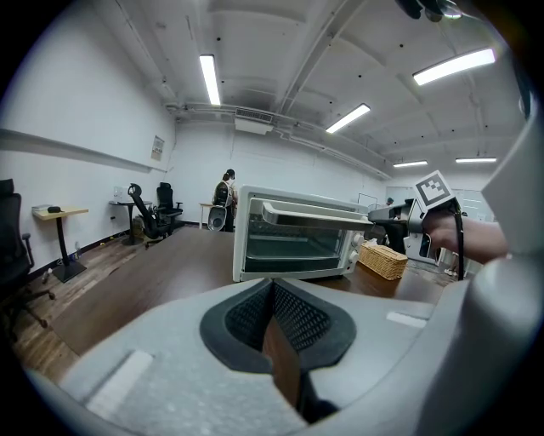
which one is more distant the spot at pixel column 319, row 157 or the spot at pixel column 376, row 233
1) the spot at pixel column 376, row 233 2) the spot at pixel column 319, row 157
2
What's the z-distance of the spot at pixel column 368, row 197 from the camera?
1) 3.08 m 2) 4.50 m 3) 2.11 m
2
What's the straight distance from the spot at pixel column 189, row 243 over to the spot at pixel column 198, row 139?
1) 2.11 m 2) 7.20 m 3) 3.90 m
3
Estimate the distance between the camera and the spot at pixel column 311, row 157.
1) 5.58 m 2) 7.87 m 3) 2.81 m 4) 3.96 m
4
Does the gap between the lens and the spot at pixel column 192, row 211 exceed 5 m?
1) Yes 2) No
2
Guess how far the spot at pixel column 198, row 139 is from the lens.
1) 1.72 m 2) 5.53 m 3) 0.96 m 4) 3.09 m
4
What's the z-distance of the spot at pixel column 189, row 243 from the camera?
1) 0.53 m 2) 0.06 m 3) 0.26 m 4) 0.13 m
1
